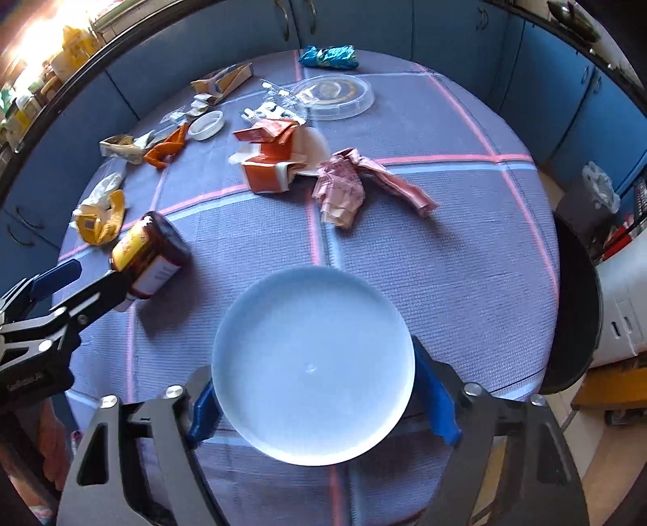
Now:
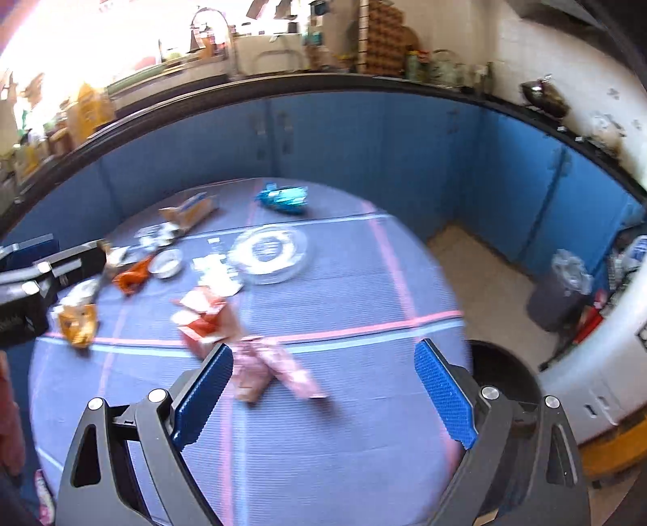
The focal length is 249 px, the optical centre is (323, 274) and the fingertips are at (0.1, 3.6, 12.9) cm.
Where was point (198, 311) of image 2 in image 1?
[267, 138]
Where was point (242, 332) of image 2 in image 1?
[318, 158]
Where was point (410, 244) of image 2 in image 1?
[471, 98]
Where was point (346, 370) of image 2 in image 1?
[447, 192]
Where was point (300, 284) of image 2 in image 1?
[369, 120]
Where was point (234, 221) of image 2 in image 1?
[279, 80]
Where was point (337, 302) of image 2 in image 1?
[415, 134]
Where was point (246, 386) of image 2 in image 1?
[338, 206]
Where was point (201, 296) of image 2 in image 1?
[267, 124]
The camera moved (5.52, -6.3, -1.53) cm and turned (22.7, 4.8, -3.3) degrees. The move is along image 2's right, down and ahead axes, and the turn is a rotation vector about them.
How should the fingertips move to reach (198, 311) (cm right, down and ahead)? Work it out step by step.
Same point in image 1: (267, 138)
Lens distortion: too large to triangulate
Depth by eye ≈ 18.5 cm
Right of the camera ≈ -10.3 cm
Down from the camera ≈ 3.1 cm
Offset = (right, down, depth) - fingertips = (-10.3, 3.1, 18.5) - (0.1, 3.6, 12.9) = (-10.4, -0.5, 5.6) cm
Is that point where the fingertips would close? no
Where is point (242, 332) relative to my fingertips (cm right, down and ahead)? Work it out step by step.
Same point in image 1: (318, 158)
Lens distortion: too large to triangulate
Depth by eye ≈ 19.5 cm
Right of the camera ≈ -6.7 cm
Down from the camera ≈ 4.8 cm
Offset = (right, down, depth) - fingertips = (-6.7, 4.8, 19.5) - (0.1, 3.6, 12.9) = (-6.8, 1.2, 6.6) cm
Is that point where the fingertips would close? no
